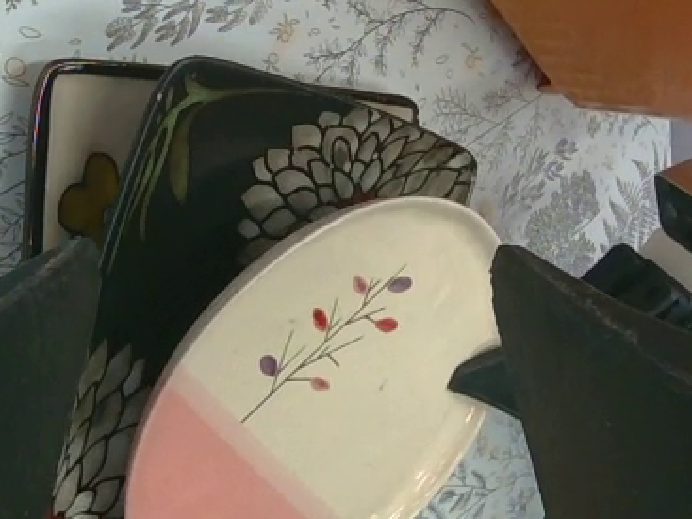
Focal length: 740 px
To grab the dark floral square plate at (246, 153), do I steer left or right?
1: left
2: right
1
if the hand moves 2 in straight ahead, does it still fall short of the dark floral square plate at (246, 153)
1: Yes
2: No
1
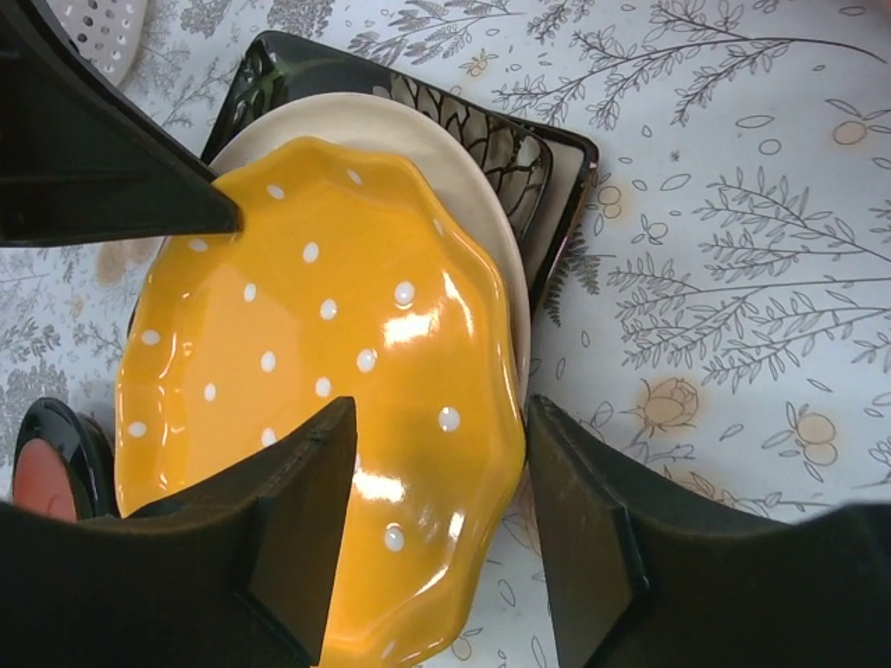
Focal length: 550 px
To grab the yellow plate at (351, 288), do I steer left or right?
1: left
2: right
1
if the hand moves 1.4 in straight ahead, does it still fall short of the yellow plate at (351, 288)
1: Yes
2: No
1
